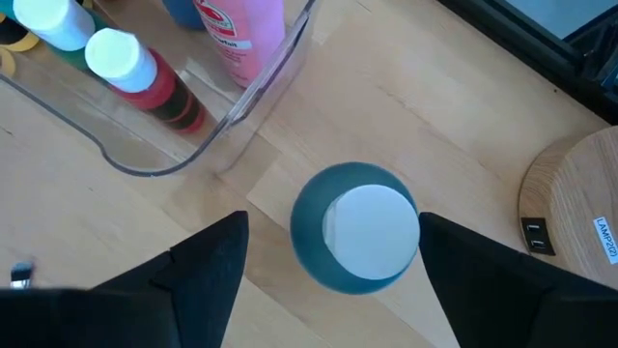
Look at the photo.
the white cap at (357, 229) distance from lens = 9 centimeters
